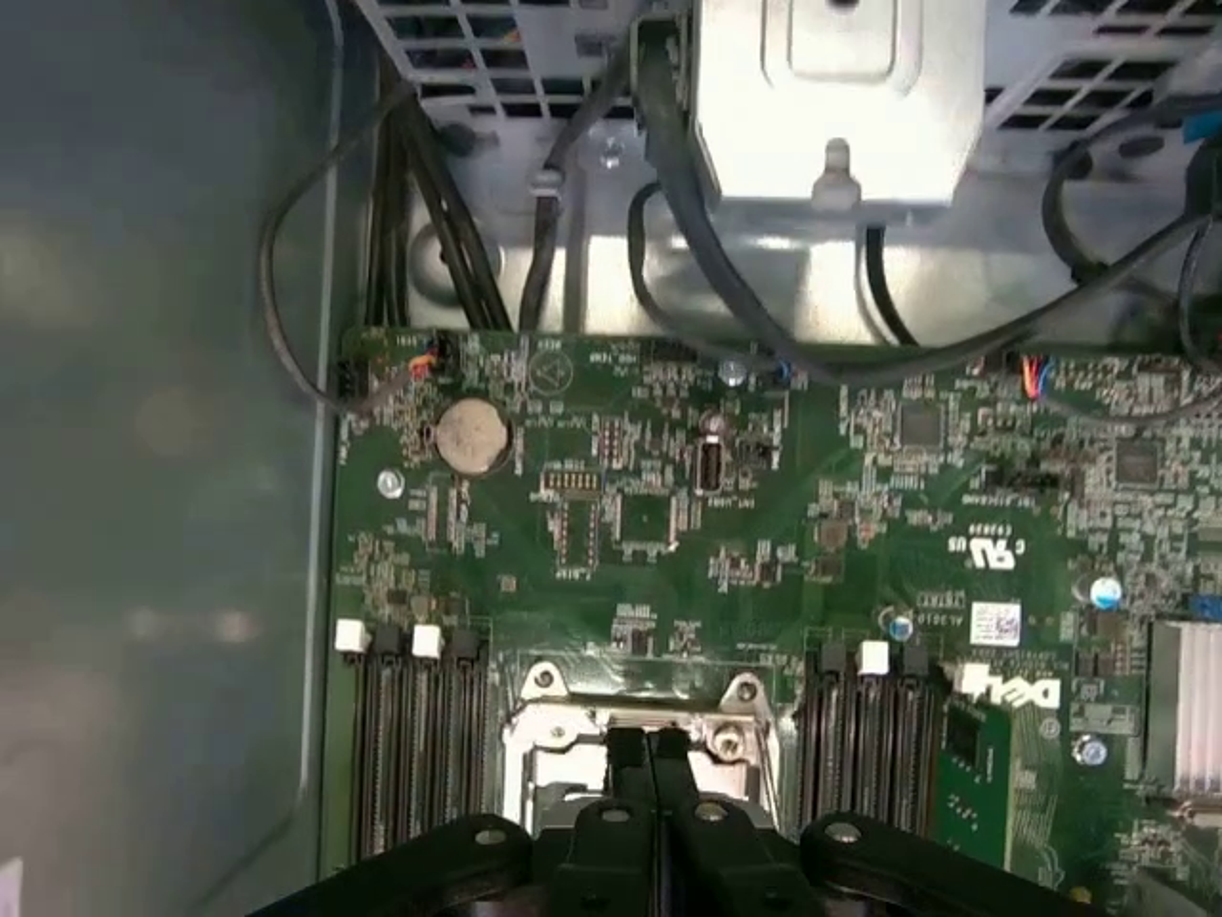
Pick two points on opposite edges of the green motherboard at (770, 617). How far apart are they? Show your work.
Physical size ≈ 22.8 cm
Edge pixels: (330, 596), (1159, 637)
Size in the image = √((1159 - 330)² + (637 - 596)²) = 830 px
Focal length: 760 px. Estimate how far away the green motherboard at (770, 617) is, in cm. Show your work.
Depth = focal length · physical size / size in the image = 760 · 22.8 / 830 = 20.9 cm
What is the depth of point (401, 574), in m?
0.21
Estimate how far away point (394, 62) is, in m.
0.20
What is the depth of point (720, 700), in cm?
20.8
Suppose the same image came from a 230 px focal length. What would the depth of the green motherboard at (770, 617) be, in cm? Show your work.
Depth = focal length · physical size / size in the image = 230 · 22.8 / 830 = 6.3 cm
